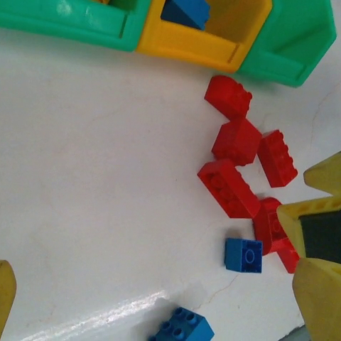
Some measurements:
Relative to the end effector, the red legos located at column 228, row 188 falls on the right.
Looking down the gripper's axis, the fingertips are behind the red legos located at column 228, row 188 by 16.4cm.
